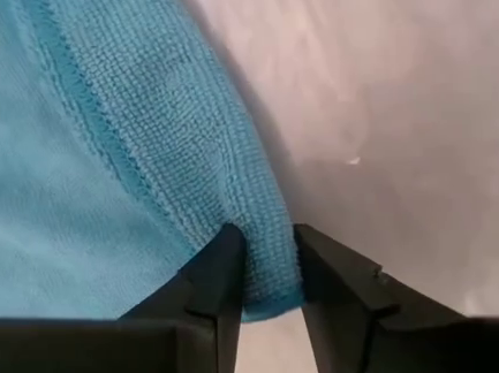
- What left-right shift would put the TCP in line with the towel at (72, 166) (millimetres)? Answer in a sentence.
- The lateral shift required before the jaws line up with the towel at (72, 166) is 72 millimetres to the left.
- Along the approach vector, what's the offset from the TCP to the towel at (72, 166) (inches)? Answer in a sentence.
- The towel at (72, 166) lies ahead of the gripper tips, along the gripper axis, by 1.5 inches.
